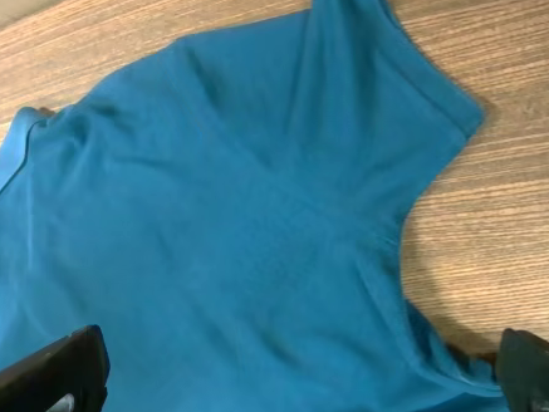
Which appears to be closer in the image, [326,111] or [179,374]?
[326,111]

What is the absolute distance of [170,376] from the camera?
329mm

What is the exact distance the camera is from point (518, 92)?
0.24 metres

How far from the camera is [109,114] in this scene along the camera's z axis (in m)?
0.36

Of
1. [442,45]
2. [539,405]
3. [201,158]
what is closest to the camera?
[539,405]

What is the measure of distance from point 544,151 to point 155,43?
0.31 metres

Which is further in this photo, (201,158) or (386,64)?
(201,158)

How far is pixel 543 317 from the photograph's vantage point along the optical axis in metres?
0.23

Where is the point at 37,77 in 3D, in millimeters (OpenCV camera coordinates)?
(-221, -121, 398)

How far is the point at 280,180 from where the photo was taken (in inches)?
11.73

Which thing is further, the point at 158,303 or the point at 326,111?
the point at 158,303

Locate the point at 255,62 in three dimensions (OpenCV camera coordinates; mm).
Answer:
(-13, -109, 309)

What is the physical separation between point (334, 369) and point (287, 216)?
11.1 cm

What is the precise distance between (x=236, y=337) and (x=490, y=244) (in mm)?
189

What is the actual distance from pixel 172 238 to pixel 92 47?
19.1 centimetres

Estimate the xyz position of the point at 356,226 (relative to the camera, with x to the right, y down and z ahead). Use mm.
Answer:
(57, 14, 276)

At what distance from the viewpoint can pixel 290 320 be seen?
292mm

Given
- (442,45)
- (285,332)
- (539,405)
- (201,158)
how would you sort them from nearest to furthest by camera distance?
(539,405)
(442,45)
(285,332)
(201,158)

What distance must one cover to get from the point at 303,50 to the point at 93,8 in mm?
210

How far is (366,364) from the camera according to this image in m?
0.27

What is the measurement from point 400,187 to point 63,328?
0.31 meters

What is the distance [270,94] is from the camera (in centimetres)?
30.3

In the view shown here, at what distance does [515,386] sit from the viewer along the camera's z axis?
3.33 inches
